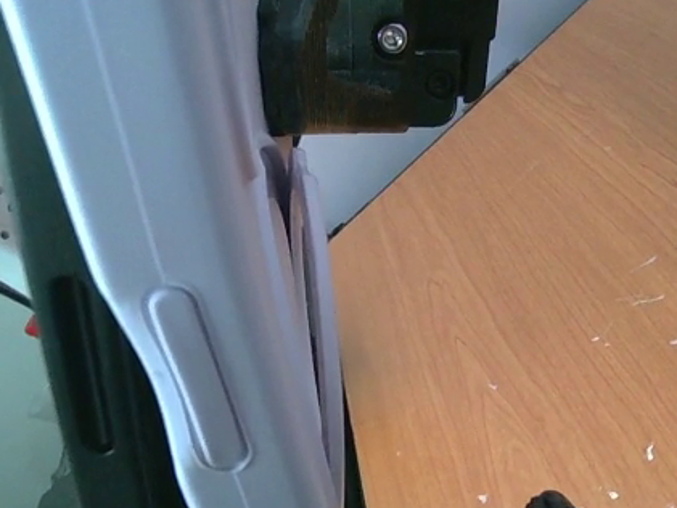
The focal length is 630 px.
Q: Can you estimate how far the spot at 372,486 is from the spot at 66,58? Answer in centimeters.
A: 47.0
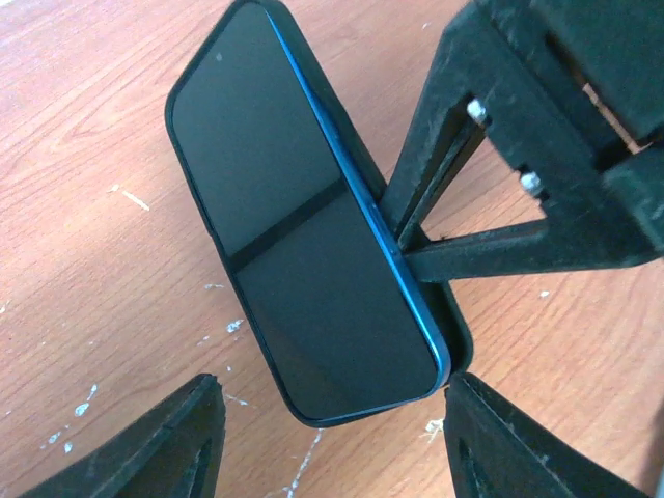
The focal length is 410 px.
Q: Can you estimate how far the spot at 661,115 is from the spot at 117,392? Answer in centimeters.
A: 22.3
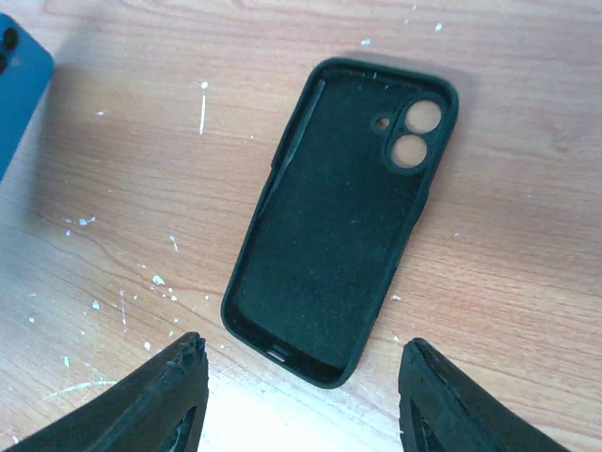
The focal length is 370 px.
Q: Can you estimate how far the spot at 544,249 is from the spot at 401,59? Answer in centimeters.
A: 10.9
